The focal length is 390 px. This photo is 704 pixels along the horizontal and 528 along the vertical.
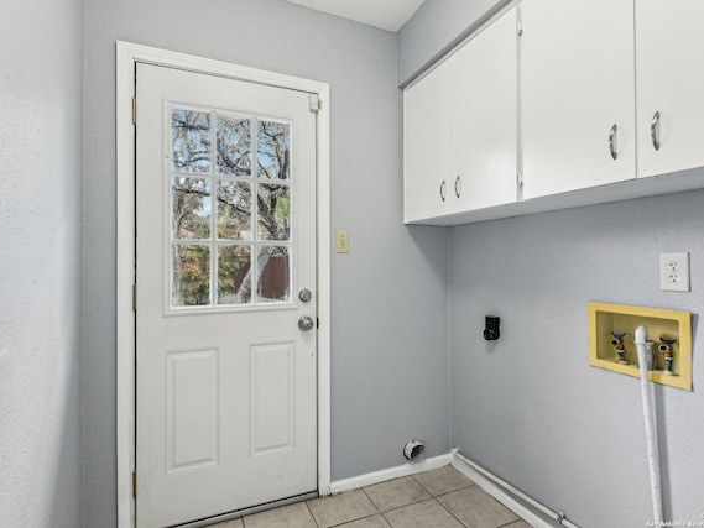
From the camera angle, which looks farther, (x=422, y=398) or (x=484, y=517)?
(x=422, y=398)

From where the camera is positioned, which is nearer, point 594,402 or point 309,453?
point 594,402

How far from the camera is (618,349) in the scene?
55.4 inches

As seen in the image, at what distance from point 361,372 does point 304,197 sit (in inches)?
37.9

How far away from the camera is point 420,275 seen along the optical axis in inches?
87.1

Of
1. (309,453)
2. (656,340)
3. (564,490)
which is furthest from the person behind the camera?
(309,453)

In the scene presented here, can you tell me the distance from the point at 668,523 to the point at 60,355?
200 cm

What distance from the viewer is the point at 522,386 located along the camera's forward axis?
1800 millimetres

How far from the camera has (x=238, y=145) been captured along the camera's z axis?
1821 mm

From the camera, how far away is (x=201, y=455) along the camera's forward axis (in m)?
1.73

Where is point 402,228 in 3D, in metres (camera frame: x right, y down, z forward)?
(0.28, -0.20, 2.17)

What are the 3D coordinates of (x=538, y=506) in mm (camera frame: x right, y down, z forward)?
(802, 1040, 1662)

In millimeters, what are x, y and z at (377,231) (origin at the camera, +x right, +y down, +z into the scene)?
(142, -175, 2114)

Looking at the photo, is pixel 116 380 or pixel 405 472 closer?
pixel 116 380

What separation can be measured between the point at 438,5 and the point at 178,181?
1.44 meters

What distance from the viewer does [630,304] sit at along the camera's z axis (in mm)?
1355

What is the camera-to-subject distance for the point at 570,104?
1.22 meters

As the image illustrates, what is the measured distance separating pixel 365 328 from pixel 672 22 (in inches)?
64.4

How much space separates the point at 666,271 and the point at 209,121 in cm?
186

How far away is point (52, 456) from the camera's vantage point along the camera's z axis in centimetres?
113

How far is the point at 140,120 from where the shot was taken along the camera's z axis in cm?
165

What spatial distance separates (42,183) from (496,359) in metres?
1.92

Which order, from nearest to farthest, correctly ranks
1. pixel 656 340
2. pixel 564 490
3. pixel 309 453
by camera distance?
pixel 656 340 → pixel 564 490 → pixel 309 453
